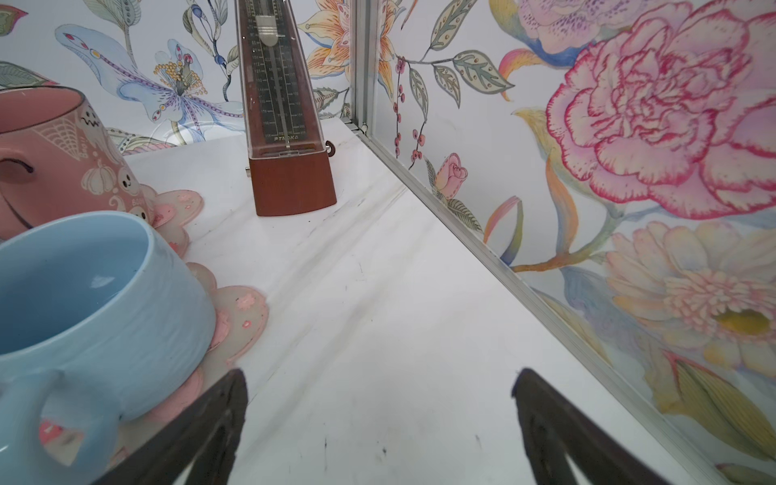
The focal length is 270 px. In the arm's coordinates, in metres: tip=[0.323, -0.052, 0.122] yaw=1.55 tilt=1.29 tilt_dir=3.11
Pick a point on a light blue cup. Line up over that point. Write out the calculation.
Light blue cup: pixel (166, 323)
Spot straight below the gripper: (366, 455)
Gap right in the picture ~ -0.122 m
Gap up in the picture ~ 0.049 m
Picture right, in the arm's axes = (cos(yaw), sin(yaw)) = (cos(1.55), sin(1.55)) = (0.021, 1.000)
Picture up, in the arm's axes = (-sin(yaw), cos(yaw)) = (-1.000, 0.021)
Move = gap right * picture right + gap up * picture up = -0.122 * (0.021, 1.000) + 0.049 * (-1.000, 0.021) = (-0.052, -0.121) m
Goal = tip + move = (0.323, -0.052) + (-0.052, -0.121) = (0.271, -0.173) m
Length of the move = sqrt((-0.052)**2 + (-0.121)**2) = 0.132 m
Lined up already (within 0.02 m)? 0.132 >= 0.02, so no
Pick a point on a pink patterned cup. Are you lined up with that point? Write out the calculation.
Pink patterned cup: pixel (81, 166)
Spot straight below the gripper: (366, 455)
Gap right in the picture ~ -0.224 m
Gap up in the picture ~ 0.149 m
Picture right, in the arm's axes = (cos(yaw), sin(yaw)) = (cos(1.55), sin(1.55)) = (0.021, 1.000)
Picture up, in the arm's axes = (-sin(yaw), cos(yaw)) = (-1.000, 0.021)
Move = gap right * picture right + gap up * picture up = -0.224 * (0.021, 1.000) + 0.149 * (-1.000, 0.021) = (-0.154, -0.221) m
Goal = tip + move = (0.323, -0.052) + (-0.154, -0.221) = (0.169, -0.273) m
Length of the move = sqrt((-0.154)**2 + (-0.221)**2) = 0.269 m
Lined up (within 0.02 m)? 0.269 >= 0.02, so no
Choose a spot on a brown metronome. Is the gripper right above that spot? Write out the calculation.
Brown metronome: pixel (289, 125)
Spot straight below the gripper: (366, 455)
Gap right in the picture ~ -0.085 m
Gap up in the picture ~ 0.232 m
Picture right, in the arm's axes = (cos(yaw), sin(yaw)) = (cos(1.55), sin(1.55)) = (0.021, 1.000)
Picture up, in the arm's axes = (-sin(yaw), cos(yaw)) = (-1.000, 0.021)
Move = gap right * picture right + gap up * picture up = -0.085 * (0.021, 1.000) + 0.232 * (-1.000, 0.021) = (-0.234, -0.080) m
Goal = tip + move = (0.323, -0.052) + (-0.234, -0.080) = (0.089, -0.132) m
Length of the move = sqrt((-0.234)**2 + (-0.080)**2) = 0.247 m
Lined up (within 0.02 m)? 0.247 >= 0.02, so no
